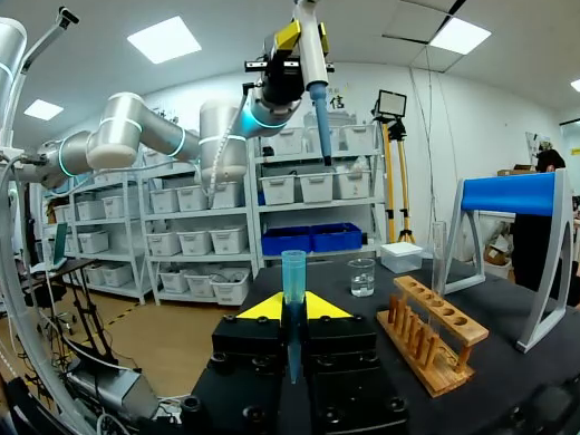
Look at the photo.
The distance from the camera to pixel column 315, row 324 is 93 millimeters.
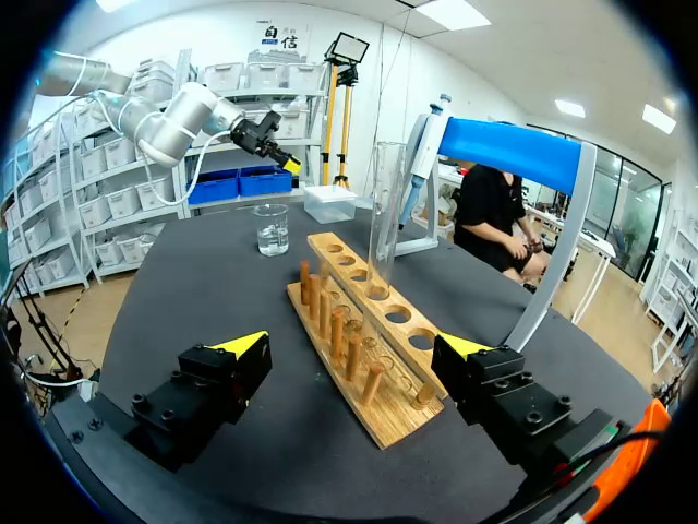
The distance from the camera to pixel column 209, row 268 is 357 millimeters.
